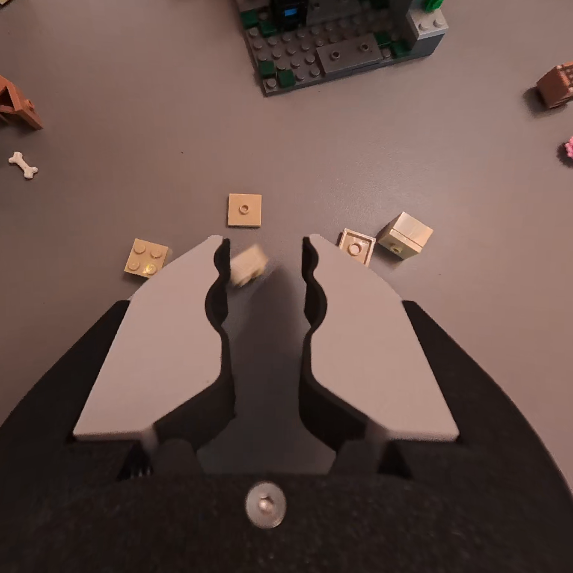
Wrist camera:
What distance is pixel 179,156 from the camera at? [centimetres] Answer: Looks like 16.9 centimetres.
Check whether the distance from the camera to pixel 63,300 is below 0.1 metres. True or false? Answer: False
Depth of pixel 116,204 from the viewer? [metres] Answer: About 0.163 metres.
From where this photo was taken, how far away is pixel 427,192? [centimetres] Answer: Roughly 17.8 centimetres from the viewpoint.
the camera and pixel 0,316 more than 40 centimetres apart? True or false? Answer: False
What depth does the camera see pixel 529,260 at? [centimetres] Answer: 17.8 centimetres, roughly.
